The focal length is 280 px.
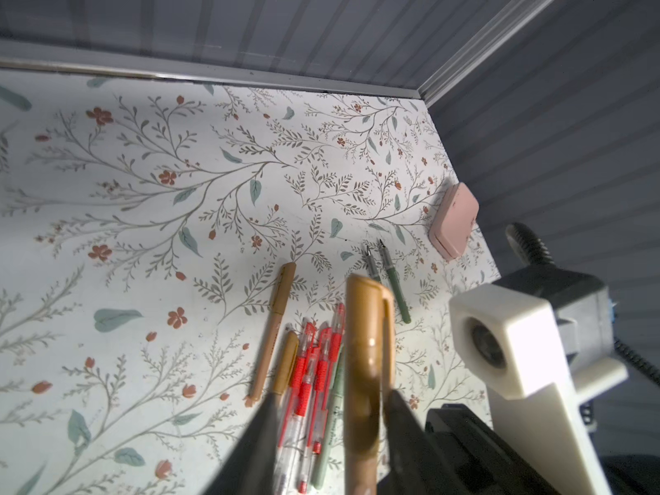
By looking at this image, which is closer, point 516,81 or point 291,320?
point 291,320

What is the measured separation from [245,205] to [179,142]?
9.0cm

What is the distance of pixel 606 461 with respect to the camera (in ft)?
0.464

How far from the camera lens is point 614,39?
44.5cm

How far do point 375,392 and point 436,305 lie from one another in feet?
1.333

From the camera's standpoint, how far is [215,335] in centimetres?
26.5

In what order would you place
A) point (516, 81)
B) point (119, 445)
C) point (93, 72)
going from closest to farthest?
1. point (119, 445)
2. point (93, 72)
3. point (516, 81)

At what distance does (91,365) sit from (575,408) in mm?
290

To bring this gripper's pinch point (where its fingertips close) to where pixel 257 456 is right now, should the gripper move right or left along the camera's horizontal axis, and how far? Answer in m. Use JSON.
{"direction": "left", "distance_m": 0.018}

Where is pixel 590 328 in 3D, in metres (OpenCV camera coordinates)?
(0.081, 0.023, 0.086)

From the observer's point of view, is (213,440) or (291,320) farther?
(291,320)

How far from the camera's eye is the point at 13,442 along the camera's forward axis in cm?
18.2

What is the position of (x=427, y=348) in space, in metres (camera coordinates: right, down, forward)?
(0.146, 0.142, 0.418)

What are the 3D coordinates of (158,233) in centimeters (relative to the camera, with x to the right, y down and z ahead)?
(-16.2, -1.2, 26.2)

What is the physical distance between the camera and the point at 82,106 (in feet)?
0.837

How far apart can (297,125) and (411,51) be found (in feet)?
0.985

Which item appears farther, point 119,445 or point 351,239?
point 351,239

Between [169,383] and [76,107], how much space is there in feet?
0.810

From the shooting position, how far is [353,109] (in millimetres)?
477

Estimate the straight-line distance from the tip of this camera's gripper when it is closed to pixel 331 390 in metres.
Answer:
0.235

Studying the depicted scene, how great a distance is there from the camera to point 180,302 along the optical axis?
256 millimetres

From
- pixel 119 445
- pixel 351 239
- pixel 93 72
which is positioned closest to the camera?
pixel 119 445

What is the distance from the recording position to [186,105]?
31.2cm

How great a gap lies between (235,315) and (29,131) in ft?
0.735

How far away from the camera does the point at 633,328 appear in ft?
1.683

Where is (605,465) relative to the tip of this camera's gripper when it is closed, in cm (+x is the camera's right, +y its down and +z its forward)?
(13.8, 5.2, 4.3)

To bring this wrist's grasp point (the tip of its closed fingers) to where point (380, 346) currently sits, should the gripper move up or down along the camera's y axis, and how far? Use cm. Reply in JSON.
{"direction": "up", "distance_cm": 2.1}
